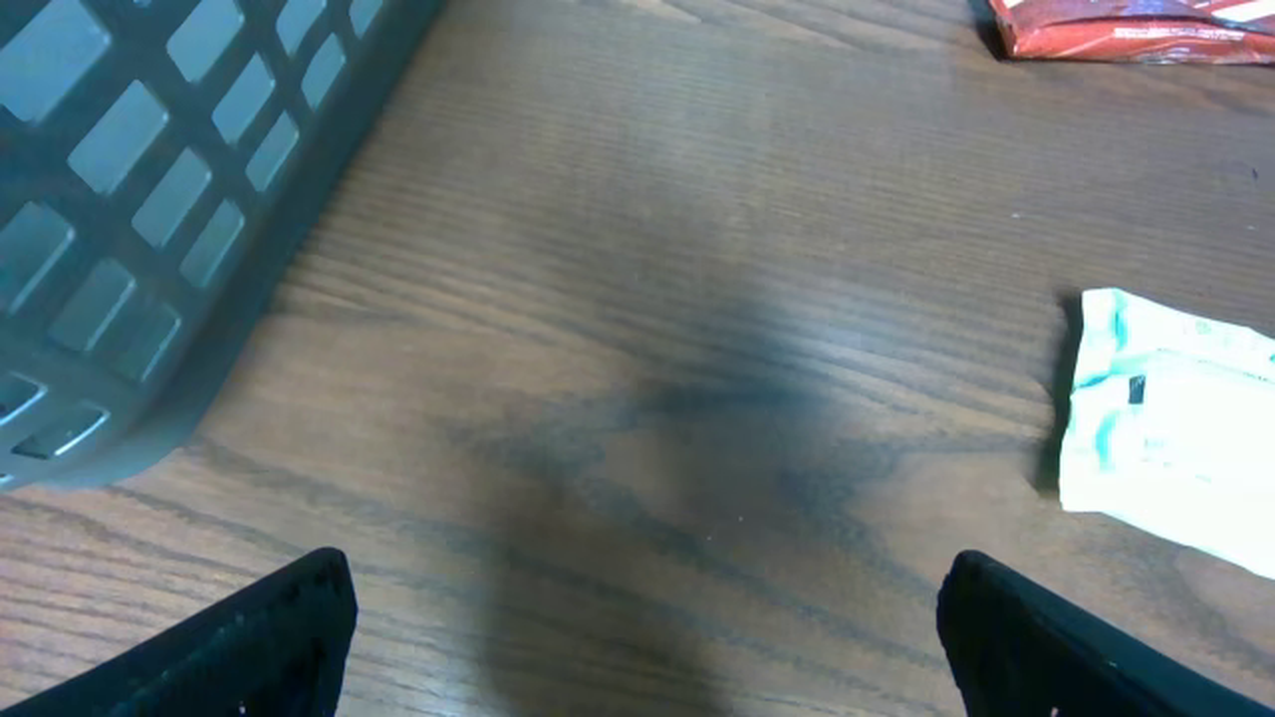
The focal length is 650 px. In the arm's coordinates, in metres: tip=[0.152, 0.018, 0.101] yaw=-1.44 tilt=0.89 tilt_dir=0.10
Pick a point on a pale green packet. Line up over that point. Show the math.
Pale green packet: pixel (1166, 467)
Where the gripper would land: (621, 627)
Offset right in the image ≈ 0.174 m
Offset up in the image ≈ 0.049 m
Image right, in the arm's axes = (cos(yaw), sin(yaw)) = (cos(-1.44), sin(-1.44)) = (0.130, -0.991)
Image up, in the arm's axes = (-sin(yaw), cos(yaw)) = (0.991, 0.130)
Move = offset right × image right + offset up × image up = 0.174 × (0.130, -0.991) + 0.049 × (0.991, 0.130) = (0.071, -0.166) m
New position = tip + move = (0.152, 0.018) + (0.071, -0.166) = (0.223, -0.148) m
Length of the move = √(0.071² + (-0.166)²) = 0.181 m
Lined up to begin with (within 0.02 m)? 0.181 ≥ 0.02, so no
